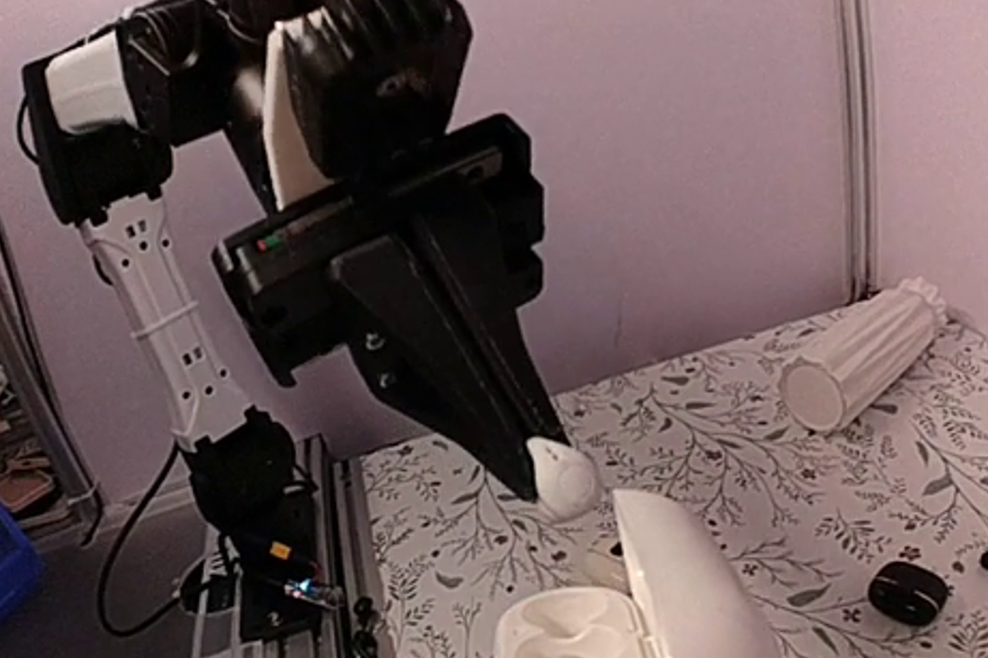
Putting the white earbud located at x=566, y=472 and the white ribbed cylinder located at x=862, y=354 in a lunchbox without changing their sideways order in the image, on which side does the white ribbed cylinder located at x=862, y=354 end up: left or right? right
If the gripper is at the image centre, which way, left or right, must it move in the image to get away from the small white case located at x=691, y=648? left
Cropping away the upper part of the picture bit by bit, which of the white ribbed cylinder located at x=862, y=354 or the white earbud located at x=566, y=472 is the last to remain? the white earbud
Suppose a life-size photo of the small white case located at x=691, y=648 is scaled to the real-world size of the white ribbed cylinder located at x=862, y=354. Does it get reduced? no
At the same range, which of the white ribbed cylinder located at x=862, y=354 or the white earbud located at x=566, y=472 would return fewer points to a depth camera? the white earbud
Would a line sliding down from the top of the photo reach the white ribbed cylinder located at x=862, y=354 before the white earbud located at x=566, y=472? yes
